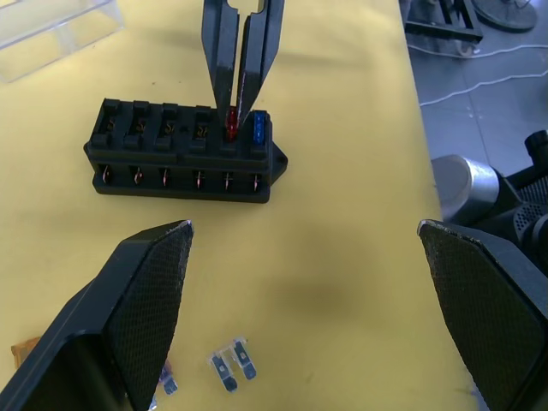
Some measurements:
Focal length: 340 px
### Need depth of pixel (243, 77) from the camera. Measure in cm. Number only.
15.6

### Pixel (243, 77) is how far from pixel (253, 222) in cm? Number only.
7.3

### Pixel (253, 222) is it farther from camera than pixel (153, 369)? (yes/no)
yes

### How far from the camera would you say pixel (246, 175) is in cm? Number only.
17.4

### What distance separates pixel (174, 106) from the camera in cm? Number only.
17.1

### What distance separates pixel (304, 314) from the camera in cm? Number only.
15.1

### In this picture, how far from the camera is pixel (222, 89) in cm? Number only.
15.8

